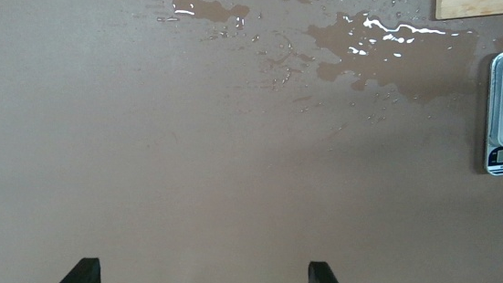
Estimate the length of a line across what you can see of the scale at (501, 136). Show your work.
True size ≈ 20.0 cm
Edge pixels: (500, 54), (500, 174)
Apparent size = 174 - 54 = 120 px
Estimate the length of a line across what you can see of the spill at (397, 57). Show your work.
True size ≈ 25.6 cm
Edge pixels: (315, 43), (469, 70)
Apparent size = √((469 - 315)² + (70 - 43)²) = 156 px
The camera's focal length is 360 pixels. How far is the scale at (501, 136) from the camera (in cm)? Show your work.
Distance = focal length · true size / apparent size = 360 · 20.0 / 120 = 60.0 cm
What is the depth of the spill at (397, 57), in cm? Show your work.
Distance = focal length · true size / apparent size = 360 · 25.6 / 156 = 59.1 cm
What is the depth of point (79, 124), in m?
0.609
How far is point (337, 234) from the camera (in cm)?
65.1
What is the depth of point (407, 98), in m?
0.584
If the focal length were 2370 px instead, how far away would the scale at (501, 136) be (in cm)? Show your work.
Distance = focal length · true size / apparent size = 2370 · 20.0 / 120 = 395.0 cm
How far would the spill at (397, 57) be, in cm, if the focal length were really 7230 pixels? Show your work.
Distance = focal length · true size / apparent size = 7230 · 25.6 / 156 = 1186.5 cm
